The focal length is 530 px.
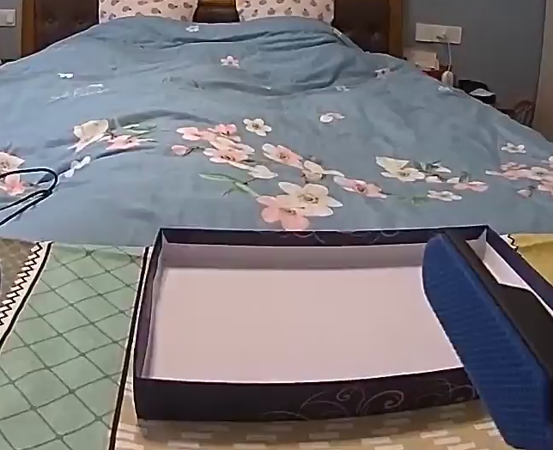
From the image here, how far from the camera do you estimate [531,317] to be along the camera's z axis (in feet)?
0.270

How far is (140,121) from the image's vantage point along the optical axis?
966 mm

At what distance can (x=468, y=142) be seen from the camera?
46.27 inches

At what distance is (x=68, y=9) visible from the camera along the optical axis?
2124 mm

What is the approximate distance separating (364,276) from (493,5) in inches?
97.79

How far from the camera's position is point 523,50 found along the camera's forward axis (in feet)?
8.247

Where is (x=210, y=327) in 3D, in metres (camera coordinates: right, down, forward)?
(-0.044, 0.073, 0.368)

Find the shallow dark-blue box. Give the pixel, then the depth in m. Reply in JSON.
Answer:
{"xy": [290, 398], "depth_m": 0.285}

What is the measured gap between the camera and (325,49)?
1.934 meters

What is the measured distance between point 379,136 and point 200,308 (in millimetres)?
888

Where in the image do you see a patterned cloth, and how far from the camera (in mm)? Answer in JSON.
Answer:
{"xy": [32, 350], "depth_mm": 315}

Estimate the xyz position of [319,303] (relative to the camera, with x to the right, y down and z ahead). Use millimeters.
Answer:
(33, 62, 408)

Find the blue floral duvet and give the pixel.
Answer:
(204, 127)

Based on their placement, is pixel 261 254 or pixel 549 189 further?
pixel 549 189

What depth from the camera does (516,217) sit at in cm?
76.8

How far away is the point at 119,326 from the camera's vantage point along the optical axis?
35.8 cm

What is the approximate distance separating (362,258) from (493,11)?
246.4 centimetres

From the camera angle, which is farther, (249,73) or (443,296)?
(249,73)

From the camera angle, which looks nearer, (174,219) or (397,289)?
(397,289)

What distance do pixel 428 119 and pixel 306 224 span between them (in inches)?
31.06
